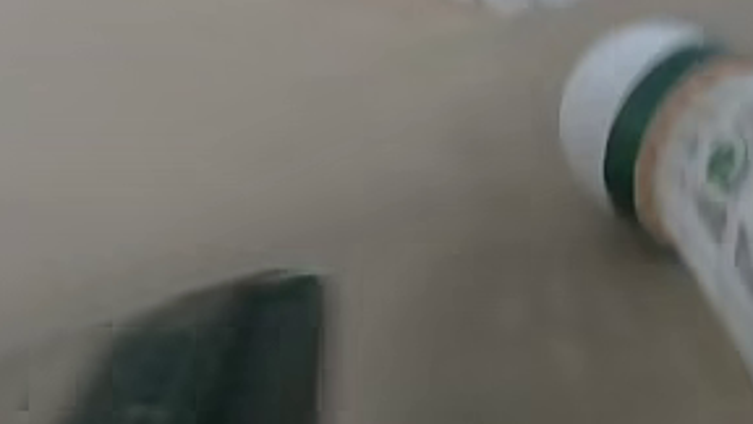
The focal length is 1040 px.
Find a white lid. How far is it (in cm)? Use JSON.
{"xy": [620, 58], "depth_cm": 13.0}
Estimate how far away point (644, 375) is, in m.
0.118
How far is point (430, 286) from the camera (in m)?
0.122
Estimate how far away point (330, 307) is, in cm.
10.6
